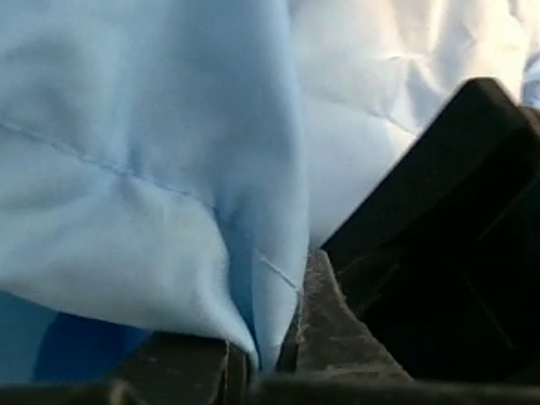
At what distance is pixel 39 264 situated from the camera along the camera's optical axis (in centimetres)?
11.6

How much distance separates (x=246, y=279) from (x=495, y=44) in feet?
1.14

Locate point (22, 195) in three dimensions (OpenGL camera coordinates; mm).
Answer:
(-40, 1, -119)

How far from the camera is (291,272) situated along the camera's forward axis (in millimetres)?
116

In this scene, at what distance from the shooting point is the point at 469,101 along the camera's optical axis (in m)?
0.19

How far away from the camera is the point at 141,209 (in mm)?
116

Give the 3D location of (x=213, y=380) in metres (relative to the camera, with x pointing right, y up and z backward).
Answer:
(-0.006, -0.020, -0.082)

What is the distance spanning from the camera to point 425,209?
19.5cm

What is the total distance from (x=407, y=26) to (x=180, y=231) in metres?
0.28

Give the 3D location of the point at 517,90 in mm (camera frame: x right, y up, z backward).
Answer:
(150, 68, -427)

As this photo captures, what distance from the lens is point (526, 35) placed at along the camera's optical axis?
0.46 meters

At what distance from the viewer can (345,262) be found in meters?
0.20

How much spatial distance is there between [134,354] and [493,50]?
1.220 ft

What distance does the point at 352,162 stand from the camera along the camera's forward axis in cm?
31.1

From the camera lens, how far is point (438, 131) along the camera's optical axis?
19.9cm
